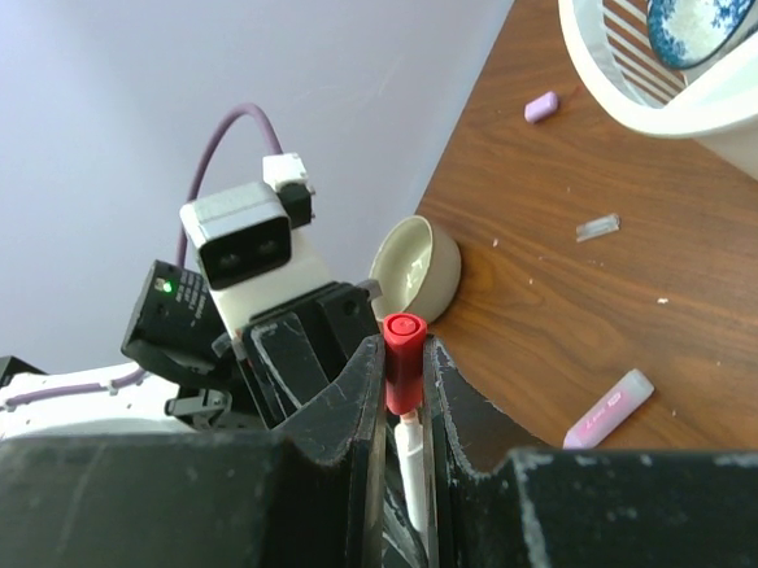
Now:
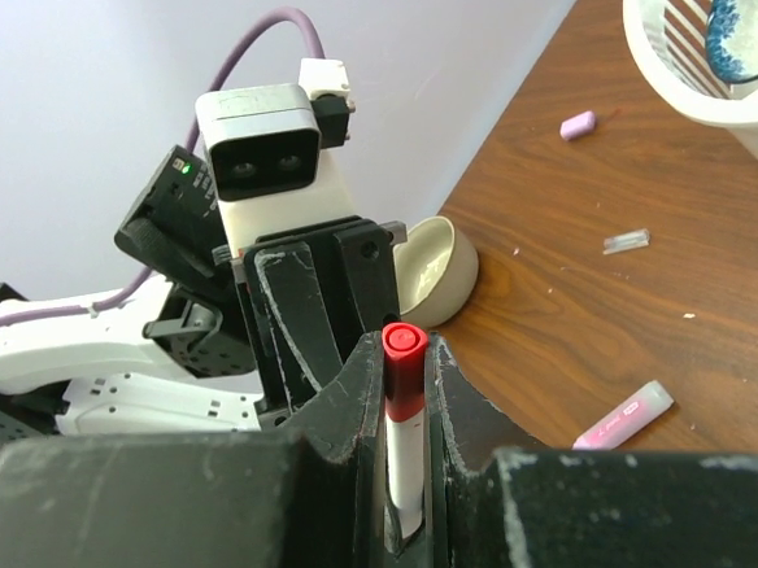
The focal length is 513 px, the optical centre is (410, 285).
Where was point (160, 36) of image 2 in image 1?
[112, 76]
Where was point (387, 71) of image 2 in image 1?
[346, 73]
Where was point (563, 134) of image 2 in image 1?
[528, 117]
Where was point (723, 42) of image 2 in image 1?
[665, 23]
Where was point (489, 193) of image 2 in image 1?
[464, 183]
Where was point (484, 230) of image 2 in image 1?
[463, 222]
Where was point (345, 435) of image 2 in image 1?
on the gripper
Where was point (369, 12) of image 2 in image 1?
[318, 16]
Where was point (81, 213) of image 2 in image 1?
[66, 261]
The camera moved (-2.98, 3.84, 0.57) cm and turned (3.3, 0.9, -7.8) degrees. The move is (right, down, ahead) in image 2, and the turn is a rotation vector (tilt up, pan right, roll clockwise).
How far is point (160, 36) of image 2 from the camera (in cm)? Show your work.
Same point in image 1: (112, 76)
Lens distortion: small
Corrected for the turn = (112, 76) rotated by (-3.3, -0.9, 7.8) degrees = (137, 70)
Parallax in y = 70 - 36 = 34 px
Pixels from centre = 70 - 285 = -215 px
Depth = (focal length * move down - pixels from centre * move ahead) / parallax = (513 * 3.84 - (-215) * 0.57) / 34 = (1969.92 - (-122.55)) / 34 = 2092.47 / 34 = 61.5 cm
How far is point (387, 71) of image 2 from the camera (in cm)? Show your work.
Same point in image 1: (346, 73)
Lens distortion: small
Corrected for the turn = (346, 73) rotated by (-3.3, -0.9, 7.8) degrees = (366, 99)
Parallax in y = 99 - 71 = 28 px
Pixels from centre = 99 - 285 = -186 px
Depth = (focal length * move down - pixels from centre * move ahead) / parallax = (513 * 3.84 - (-186) * 0.57) / 28 = (1969.92 - (-106.02)) / 28 = 2075.94 / 28 = 74.1 cm
